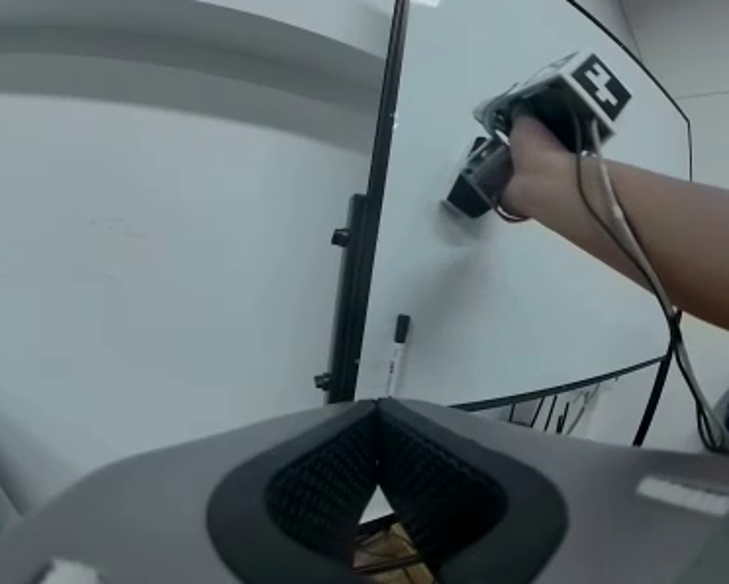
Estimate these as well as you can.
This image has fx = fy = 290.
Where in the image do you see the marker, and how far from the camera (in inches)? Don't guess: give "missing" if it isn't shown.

(398, 343), 16.4 inches

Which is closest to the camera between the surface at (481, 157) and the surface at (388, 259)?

The surface at (481, 157) is the nearer one.

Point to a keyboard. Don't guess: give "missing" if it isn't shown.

missing

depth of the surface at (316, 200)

25.8 inches.

